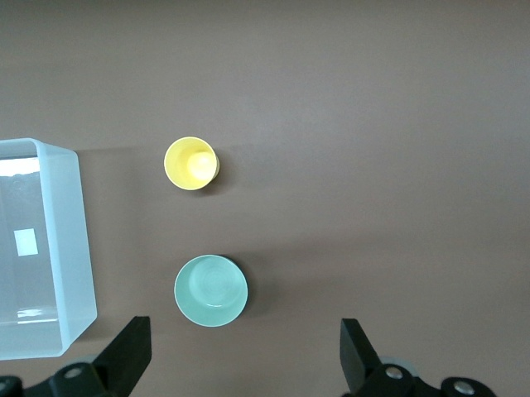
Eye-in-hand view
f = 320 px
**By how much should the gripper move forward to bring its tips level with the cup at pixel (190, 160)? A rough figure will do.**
Roughly 14 inches

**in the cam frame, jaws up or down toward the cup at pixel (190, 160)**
Up

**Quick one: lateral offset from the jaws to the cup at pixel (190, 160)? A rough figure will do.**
Left: 5 inches

